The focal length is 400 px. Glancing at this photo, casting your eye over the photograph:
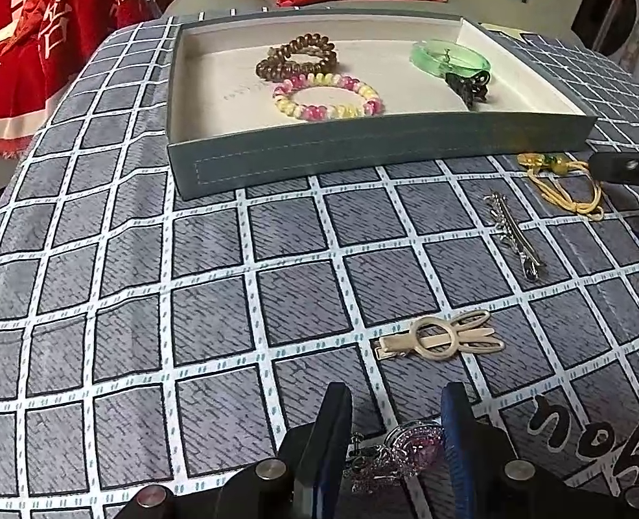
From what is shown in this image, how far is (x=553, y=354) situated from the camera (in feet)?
0.489

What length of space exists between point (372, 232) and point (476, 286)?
0.055 metres

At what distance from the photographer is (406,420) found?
133mm

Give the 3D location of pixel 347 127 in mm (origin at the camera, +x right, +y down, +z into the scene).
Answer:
(12, -67, 196)

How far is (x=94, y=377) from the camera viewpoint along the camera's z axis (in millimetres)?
142

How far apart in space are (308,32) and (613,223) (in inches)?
12.19

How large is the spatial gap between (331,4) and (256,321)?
2.785 feet

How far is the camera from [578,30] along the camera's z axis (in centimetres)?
134.6

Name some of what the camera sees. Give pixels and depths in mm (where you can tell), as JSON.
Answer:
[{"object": "silver bar clip", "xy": [513, 233], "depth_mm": 186}, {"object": "pink-stoned silver brooch", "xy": [399, 456], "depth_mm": 124}, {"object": "green bangle", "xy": [450, 56]}, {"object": "pink-and-yellow bead bracelet", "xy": [326, 100]}, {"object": "red blanket", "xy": [3, 29]}, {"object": "beige rabbit-shaped clip", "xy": [438, 342], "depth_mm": 151}]

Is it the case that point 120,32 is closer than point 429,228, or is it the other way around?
point 429,228

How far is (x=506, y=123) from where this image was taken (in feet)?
0.719

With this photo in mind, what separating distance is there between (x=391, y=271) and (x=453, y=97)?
18.5 cm

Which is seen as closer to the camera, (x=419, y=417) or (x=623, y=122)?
(x=419, y=417)

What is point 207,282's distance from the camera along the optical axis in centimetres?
17.0

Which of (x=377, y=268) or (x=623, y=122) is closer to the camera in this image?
(x=377, y=268)

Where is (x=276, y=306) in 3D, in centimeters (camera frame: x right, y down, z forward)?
(-1.8, 1.9, 16.4)

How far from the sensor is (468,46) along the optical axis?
363 millimetres

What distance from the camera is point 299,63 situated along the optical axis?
281 mm
